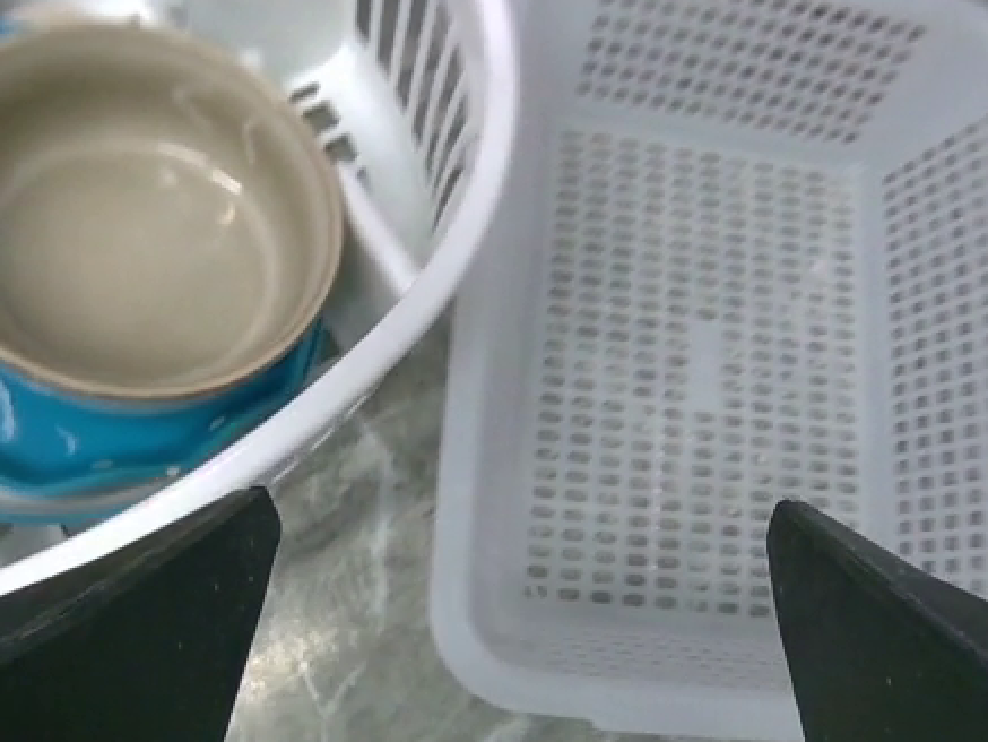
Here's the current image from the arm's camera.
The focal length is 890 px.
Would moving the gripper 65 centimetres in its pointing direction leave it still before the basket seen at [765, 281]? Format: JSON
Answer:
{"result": false}
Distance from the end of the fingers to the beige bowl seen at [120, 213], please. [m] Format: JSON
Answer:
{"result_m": 0.282}
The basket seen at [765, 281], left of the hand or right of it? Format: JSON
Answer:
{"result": "right"}
